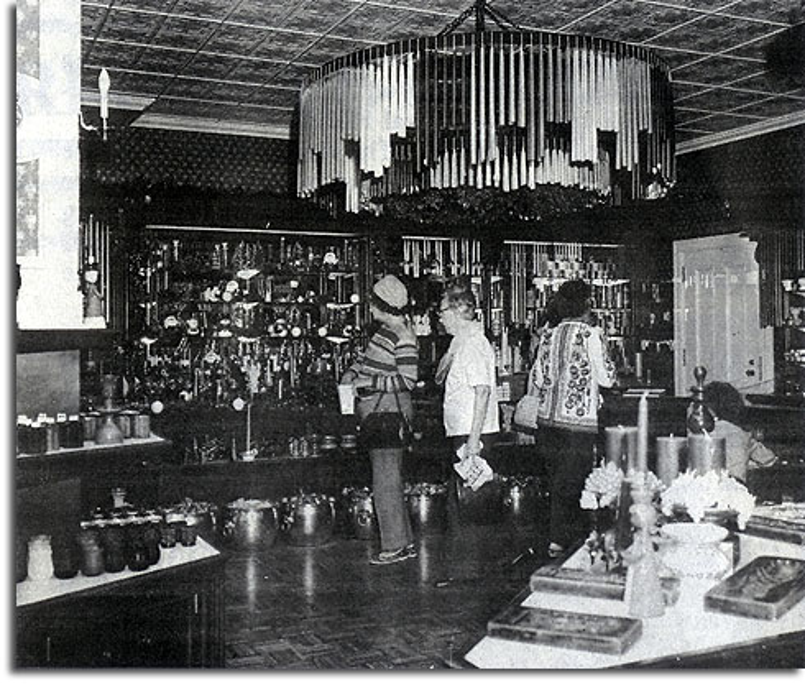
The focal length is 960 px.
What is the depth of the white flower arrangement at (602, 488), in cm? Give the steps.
Opposite edges: (602, 460), (602, 508)
Actual size ≈ 16.3 cm
Apparent size = 508 - 460 = 48 px
Depth = focal length · actual size / apparent size = 960 · 16.3 / 48 = 326.0 cm
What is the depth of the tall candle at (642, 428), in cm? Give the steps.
Opposite edges: (643, 392), (642, 473)
Actual size ≈ 23.3 cm
Apparent size = √((643 - 642)² + (473 - 392)²) = 81 px
Depth = focal length · actual size / apparent size = 960 · 23.3 / 81 = 276.1 cm
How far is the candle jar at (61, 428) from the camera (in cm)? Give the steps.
Opposite edges: (60, 412), (60, 448)
Actual size ≈ 14.2 cm
Apparent size = 448 - 412 = 36 px
Depth = focal length · actual size / apparent size = 960 · 14.2 / 36 = 378.7 cm
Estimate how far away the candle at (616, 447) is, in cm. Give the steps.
Opposite edges: (618, 426), (618, 467)
Actual size ≈ 14.8 cm
Apparent size = 467 - 426 = 41 px
Depth = focal length · actual size / apparent size = 960 · 14.8 / 41 = 346.5 cm
